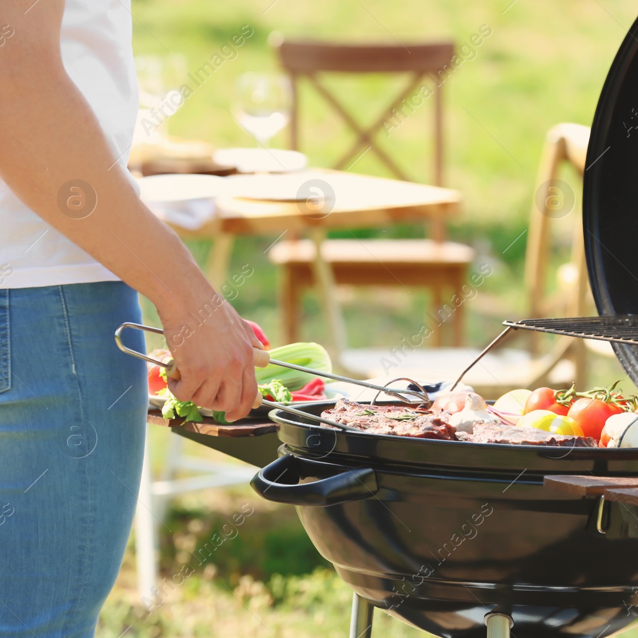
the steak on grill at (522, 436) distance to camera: 1.7 m
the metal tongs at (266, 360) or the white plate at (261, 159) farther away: the white plate
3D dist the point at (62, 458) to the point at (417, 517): 0.4 m
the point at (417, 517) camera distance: 1.7 m
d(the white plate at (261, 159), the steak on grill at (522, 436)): 2.0 m
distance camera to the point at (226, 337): 1.7 m
